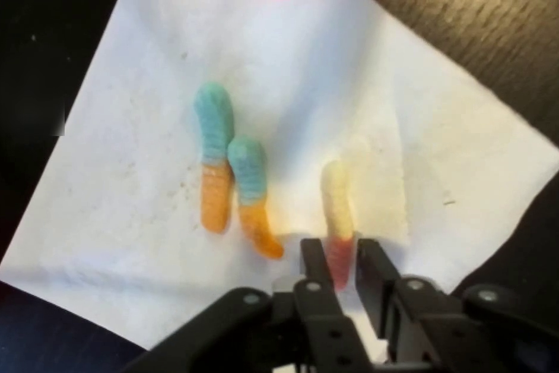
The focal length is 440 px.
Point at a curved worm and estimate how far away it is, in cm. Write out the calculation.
Location: (212, 106)
Edge pixels: (212, 82), (221, 231)
Span in pixels = √((221 − 212)² + (231 − 82)²) = 149 px
Real span ≈ 5.7 cm
Distance = focal length × real span / span in pixels = 440 × 5.7 / 149 = 16.8 cm
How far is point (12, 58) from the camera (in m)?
0.15
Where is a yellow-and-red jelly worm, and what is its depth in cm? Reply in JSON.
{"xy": [342, 232], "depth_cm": 17.3}
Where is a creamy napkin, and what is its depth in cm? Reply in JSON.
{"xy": [349, 94], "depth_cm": 15.5}
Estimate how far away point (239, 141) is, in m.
0.16
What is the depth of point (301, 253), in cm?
16.5
